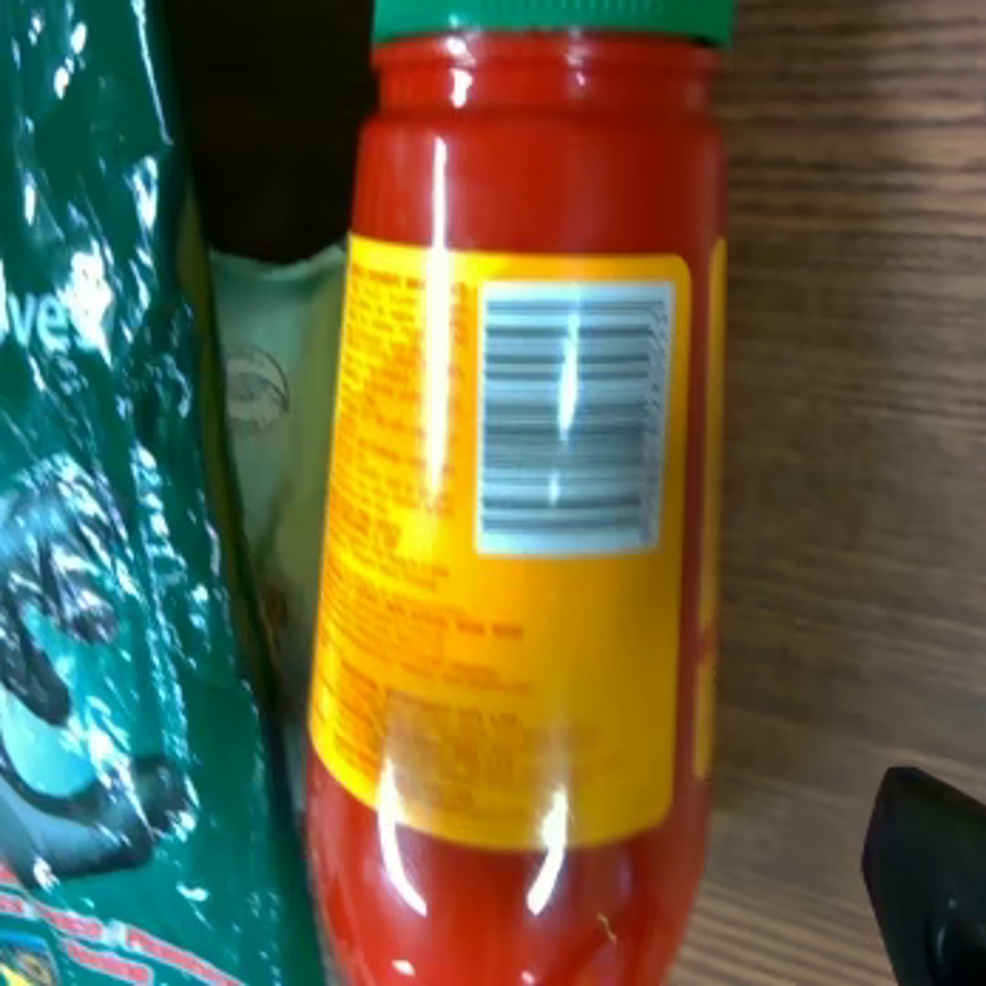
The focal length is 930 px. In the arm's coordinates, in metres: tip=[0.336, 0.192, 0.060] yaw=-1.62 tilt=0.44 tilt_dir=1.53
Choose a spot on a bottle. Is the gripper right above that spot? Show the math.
Bottle: pixel (518, 598)
Going straight down, the gripper lands at: (485, 709)
Gap right in the picture ≈ 0.002 m
Gap up in the picture ≈ 0.014 m
Picture right, in the arm's axes = (cos(yaw), sin(yaw)) = (cos(-1.62), sin(-1.62)) = (-0.049, -0.999)
Picture up, in the arm's axes = (-sin(yaw), cos(yaw)) = (0.999, -0.049)
Move = gap right × picture right + gap up × picture up = 0.002 × (-0.049, -0.999) + 0.014 × (0.999, -0.049) = (0.014, -0.003) m
New position = tip + move = (0.336, 0.192) + (0.014, -0.003) = (0.350, 0.189) m
Distance to move = √(0.014² + (-0.003)²) = 0.014 m
Lined up (within 0.02 m)? 0.014 < 0.02, so yes
